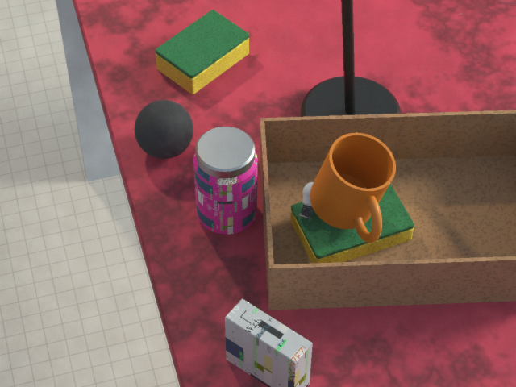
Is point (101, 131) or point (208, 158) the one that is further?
point (101, 131)

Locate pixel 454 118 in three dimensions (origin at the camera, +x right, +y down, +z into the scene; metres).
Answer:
(0.216, -0.082, 1.319)

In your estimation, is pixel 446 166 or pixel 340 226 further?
pixel 446 166

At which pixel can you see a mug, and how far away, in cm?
(359,170), 126.8 cm

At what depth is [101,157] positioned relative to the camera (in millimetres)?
2086

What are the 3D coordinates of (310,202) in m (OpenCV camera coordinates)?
(0.055, 0.010, 1.268)

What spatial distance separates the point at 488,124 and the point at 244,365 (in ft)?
1.282

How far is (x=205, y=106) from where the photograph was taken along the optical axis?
1423 millimetres

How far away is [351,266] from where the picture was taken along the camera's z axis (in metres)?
1.190

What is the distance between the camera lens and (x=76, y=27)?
1841 millimetres

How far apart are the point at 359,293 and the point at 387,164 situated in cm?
13.5

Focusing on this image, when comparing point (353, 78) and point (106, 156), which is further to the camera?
point (106, 156)

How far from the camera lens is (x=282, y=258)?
128.2cm

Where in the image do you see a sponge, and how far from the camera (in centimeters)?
(202, 52), 143.1 centimeters

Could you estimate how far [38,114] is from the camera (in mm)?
2223

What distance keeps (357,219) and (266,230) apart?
9.4cm

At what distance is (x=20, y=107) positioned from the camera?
2.234 m

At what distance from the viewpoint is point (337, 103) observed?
1402 mm

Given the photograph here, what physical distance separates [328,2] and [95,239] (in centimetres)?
70.7
